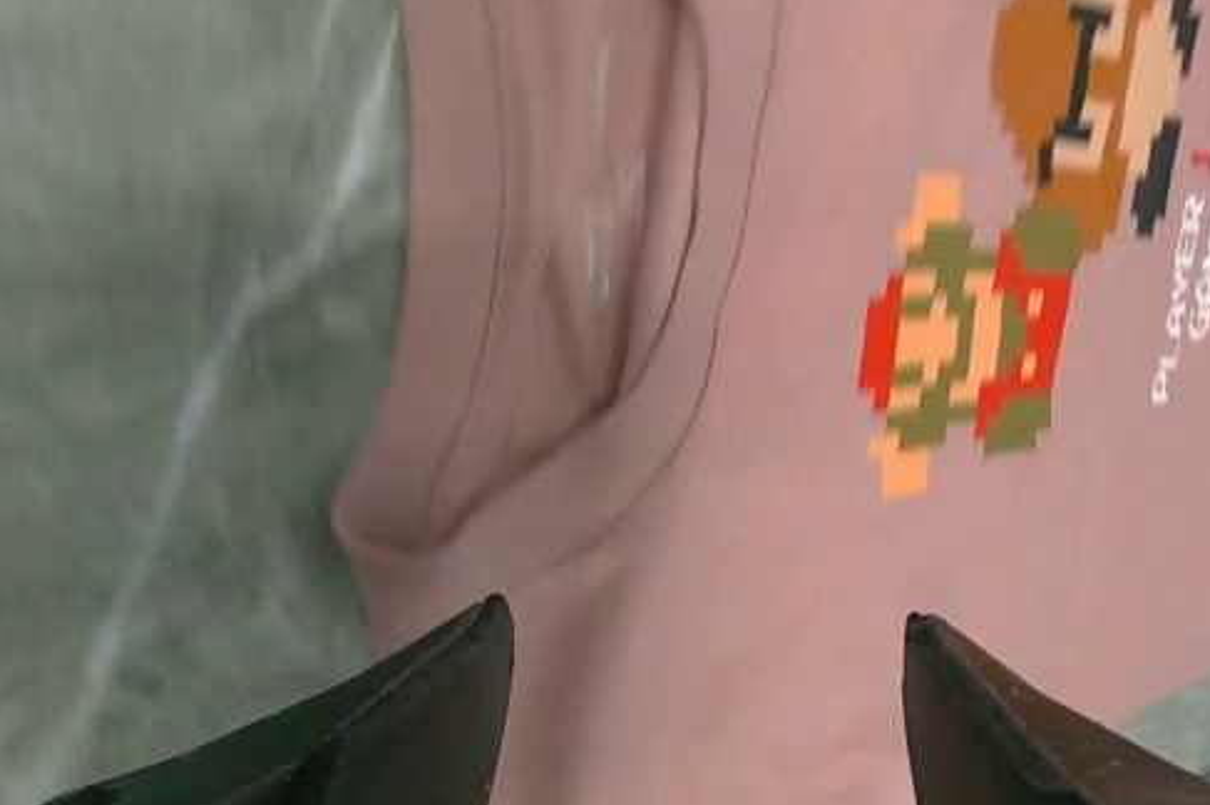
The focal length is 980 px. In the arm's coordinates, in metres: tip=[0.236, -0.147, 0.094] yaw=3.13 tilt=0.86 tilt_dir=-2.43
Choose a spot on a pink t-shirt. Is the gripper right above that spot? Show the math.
Pink t-shirt: at (883, 264)
Where the gripper would land: (453, 485)
Error right in the picture ≈ 0.131 m
Error up in the picture ≈ 0.040 m
Picture right, in the arm's axes = (cos(yaw), sin(yaw)) = (cos(3.13), sin(3.13)) = (-1.000, 0.012)
Picture up, in the arm's axes = (-sin(yaw), cos(yaw)) = (-0.012, -1.000)
Move = error right × picture right + error up × picture up = 0.131 × (-1.000, 0.012) + 0.040 × (-0.012, -1.000) = (-0.131, -0.038) m
Goal = tip + move = (0.236, -0.147) + (-0.131, -0.038) = (0.105, -0.185) m
Distance to move = √((-0.131)² + (-0.038)²) = 0.136 m
Lined up (within 0.02 m)? 0.136 ≥ 0.02, so no
